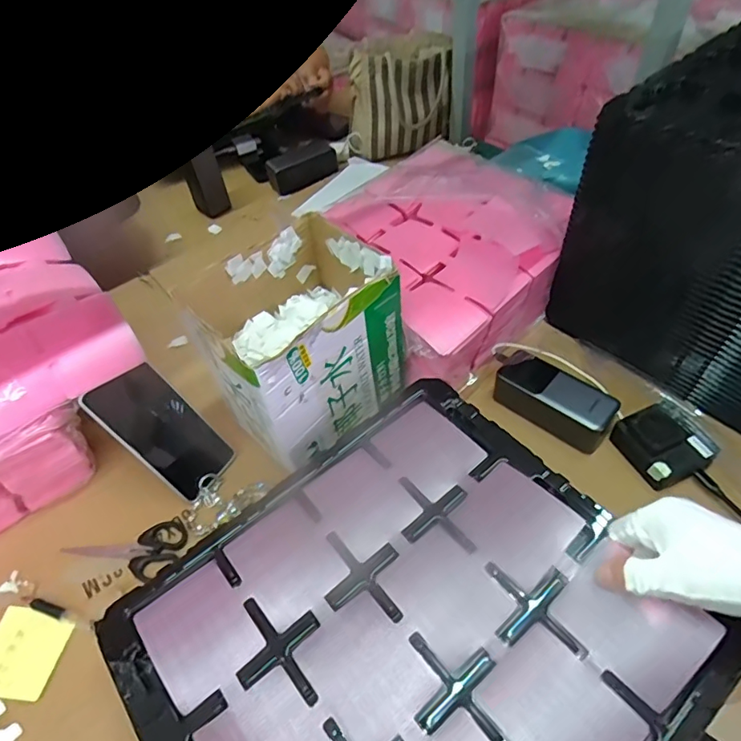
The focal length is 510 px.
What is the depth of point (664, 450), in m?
0.532
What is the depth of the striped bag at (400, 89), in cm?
98.3
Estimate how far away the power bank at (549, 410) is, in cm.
59.6
